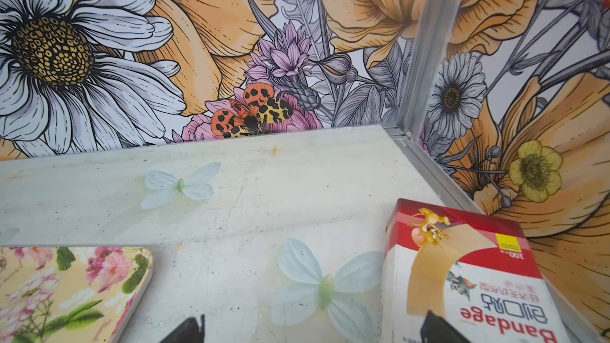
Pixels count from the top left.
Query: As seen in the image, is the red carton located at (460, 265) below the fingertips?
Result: No
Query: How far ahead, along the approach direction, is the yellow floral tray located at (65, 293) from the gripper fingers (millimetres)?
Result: 85 mm
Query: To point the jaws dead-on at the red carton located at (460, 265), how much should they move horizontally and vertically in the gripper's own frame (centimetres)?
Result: Right 11.2 cm, down 3.7 cm
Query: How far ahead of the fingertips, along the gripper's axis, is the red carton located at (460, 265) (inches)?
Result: 3.0 in
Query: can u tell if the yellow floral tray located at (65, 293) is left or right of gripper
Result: Left
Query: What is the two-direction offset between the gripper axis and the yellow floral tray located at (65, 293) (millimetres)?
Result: Left 226 mm, down 79 mm
